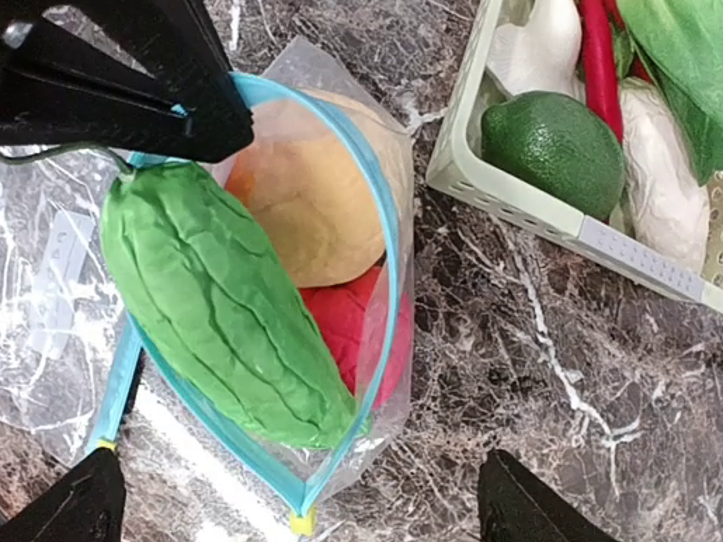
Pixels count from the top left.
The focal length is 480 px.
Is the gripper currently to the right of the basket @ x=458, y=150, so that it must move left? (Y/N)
N
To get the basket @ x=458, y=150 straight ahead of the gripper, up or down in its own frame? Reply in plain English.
To aim directly at the basket @ x=458, y=150, the end effector must shift, in its own frame, up.
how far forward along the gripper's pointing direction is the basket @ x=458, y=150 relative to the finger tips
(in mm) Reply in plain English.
The forward distance from the fingertips along the gripper's pointing direction to the basket @ x=458, y=150 is 108 mm.
